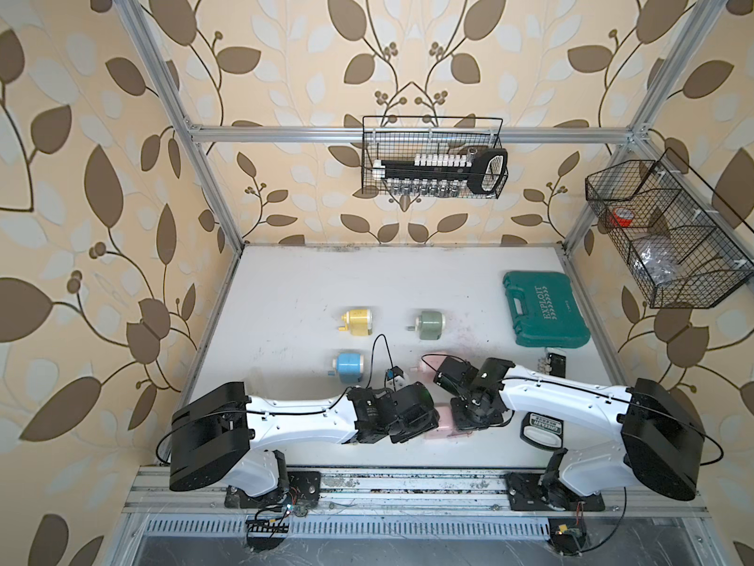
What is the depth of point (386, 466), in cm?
79.8
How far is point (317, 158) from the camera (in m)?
1.005
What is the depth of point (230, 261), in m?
1.247
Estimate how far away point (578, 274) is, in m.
1.209
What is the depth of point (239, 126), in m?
0.933
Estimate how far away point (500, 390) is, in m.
0.574
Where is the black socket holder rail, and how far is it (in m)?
(484, 168), 0.847 m
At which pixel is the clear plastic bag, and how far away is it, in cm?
(649, 261), 71.5 cm
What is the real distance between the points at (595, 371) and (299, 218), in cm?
99.9
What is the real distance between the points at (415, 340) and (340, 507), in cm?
44.1
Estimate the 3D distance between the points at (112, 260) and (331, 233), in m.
0.654
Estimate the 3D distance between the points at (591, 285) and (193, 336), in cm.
126.8
